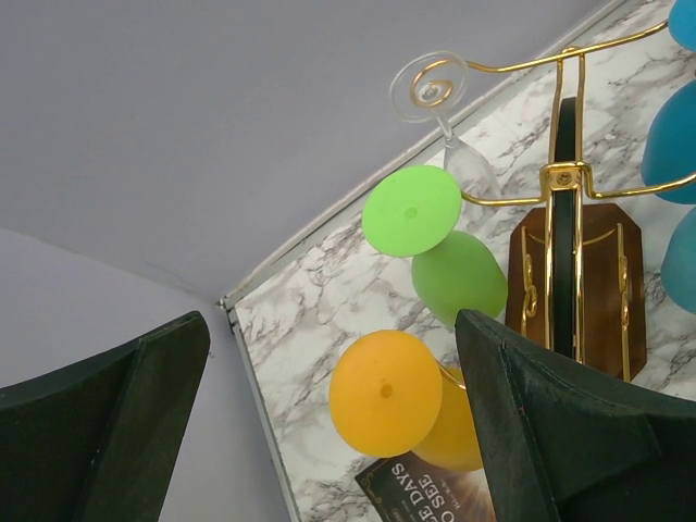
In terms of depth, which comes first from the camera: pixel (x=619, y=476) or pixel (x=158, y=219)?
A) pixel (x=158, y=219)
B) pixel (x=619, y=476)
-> B)
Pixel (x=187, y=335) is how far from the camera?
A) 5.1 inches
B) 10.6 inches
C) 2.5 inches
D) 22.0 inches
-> A)
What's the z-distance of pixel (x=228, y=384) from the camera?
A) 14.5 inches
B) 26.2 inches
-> B)
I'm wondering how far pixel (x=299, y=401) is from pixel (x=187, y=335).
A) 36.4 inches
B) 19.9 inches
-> B)
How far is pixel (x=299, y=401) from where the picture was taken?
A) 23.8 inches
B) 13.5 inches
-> A)
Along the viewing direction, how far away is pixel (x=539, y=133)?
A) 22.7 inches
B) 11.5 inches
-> A)
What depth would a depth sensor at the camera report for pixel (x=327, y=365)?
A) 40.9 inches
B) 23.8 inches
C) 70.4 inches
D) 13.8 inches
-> B)
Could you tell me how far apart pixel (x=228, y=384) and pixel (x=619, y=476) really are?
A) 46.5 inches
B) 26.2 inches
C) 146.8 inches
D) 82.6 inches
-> B)
